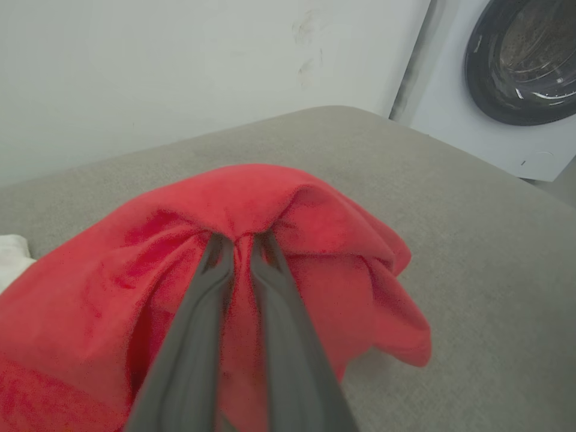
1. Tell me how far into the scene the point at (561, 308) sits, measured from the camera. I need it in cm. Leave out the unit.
27.3
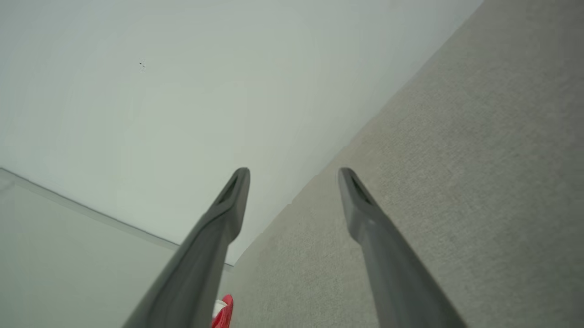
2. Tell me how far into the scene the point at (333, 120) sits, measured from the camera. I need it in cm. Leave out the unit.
61.2
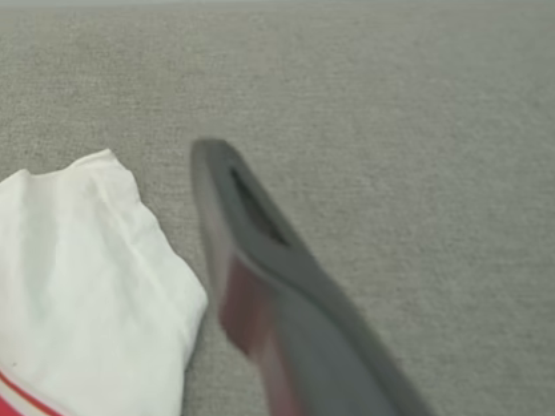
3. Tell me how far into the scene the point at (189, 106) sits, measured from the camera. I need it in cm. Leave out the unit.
34.2
